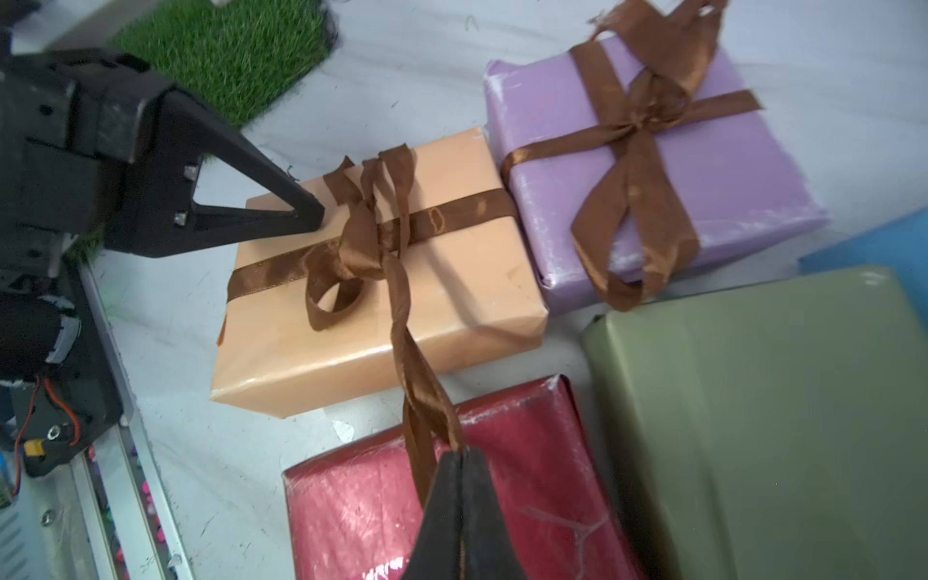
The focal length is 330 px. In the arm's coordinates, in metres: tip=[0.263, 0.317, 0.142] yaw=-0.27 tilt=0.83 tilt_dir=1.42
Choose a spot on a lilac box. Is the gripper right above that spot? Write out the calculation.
Lilac box: at (728, 166)
Going straight down, the gripper lands at: (473, 452)
Offset right in the picture: about 0.127 m
Offset up in the picture: about 0.123 m
Picture right, in the arm's axes = (cos(yaw), sin(yaw)) = (cos(-0.27), sin(-0.27)) = (0.964, -0.267)
Picture up, in the arm's axes = (-sin(yaw), cos(yaw)) = (0.267, 0.964)
Move = offset right * picture right + offset up * picture up = 0.127 * (0.964, -0.267) + 0.123 * (0.267, 0.964) = (0.155, 0.085) m
New position = tip + move = (0.263, 0.317) + (0.155, 0.085) = (0.418, 0.402) m
Distance to move = sqrt(0.155^2 + 0.085^2) = 0.177 m
Lined up (within 0.02 m)? 0.177 >= 0.02, so no
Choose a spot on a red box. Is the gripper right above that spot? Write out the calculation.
Red box: at (527, 492)
Going straight down, the gripper lands at: (473, 452)
Offset right in the picture: about 0.021 m
Offset up in the picture: about -0.014 m
Picture right, in the arm's axes = (cos(yaw), sin(yaw)) = (cos(-0.27), sin(-0.27)) = (0.964, -0.267)
Picture up, in the arm's axes = (-sin(yaw), cos(yaw)) = (0.267, 0.964)
Move = offset right * picture right + offset up * picture up = 0.021 * (0.964, -0.267) + (-0.014) * (0.267, 0.964) = (0.017, -0.019) m
New position = tip + move = (0.263, 0.317) + (0.017, -0.019) = (0.280, 0.298) m
Distance to move = sqrt(0.017^2 + (-0.019)^2) = 0.025 m
Lined up (within 0.02 m)? 0.025 >= 0.02, so no
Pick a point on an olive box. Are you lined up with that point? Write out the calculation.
Olive box: at (753, 401)
Going straight down, the gripper lands at: (473, 452)
Offset right in the picture: about 0.122 m
Offset up in the picture: about 0.020 m
Picture right, in the arm's axes = (cos(yaw), sin(yaw)) = (cos(-0.27), sin(-0.27)) = (0.964, -0.267)
Picture up, in the arm's axes = (-sin(yaw), cos(yaw)) = (0.267, 0.964)
Move = offset right * picture right + offset up * picture up = 0.122 * (0.964, -0.267) + 0.020 * (0.267, 0.964) = (0.123, -0.013) m
New position = tip + move = (0.263, 0.317) + (0.123, -0.013) = (0.386, 0.304) m
Distance to move = sqrt(0.123^2 + (-0.013)^2) = 0.124 m
Lined up (within 0.02 m)? 0.124 >= 0.02, so no
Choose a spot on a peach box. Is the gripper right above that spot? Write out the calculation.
Peach box: at (467, 301)
Going straight down, the gripper lands at: (473, 452)
Offset right in the picture: about -0.003 m
Offset up in the picture: about 0.063 m
Picture right, in the arm's axes = (cos(yaw), sin(yaw)) = (cos(-0.27), sin(-0.27)) = (0.964, -0.267)
Picture up, in the arm's axes = (-sin(yaw), cos(yaw)) = (0.267, 0.964)
Move = offset right * picture right + offset up * picture up = -0.003 * (0.964, -0.267) + 0.063 * (0.267, 0.964) = (0.014, 0.062) m
New position = tip + move = (0.263, 0.317) + (0.014, 0.062) = (0.277, 0.379) m
Distance to move = sqrt(0.014^2 + 0.062^2) = 0.064 m
Lined up (within 0.02 m)? 0.064 >= 0.02, so no
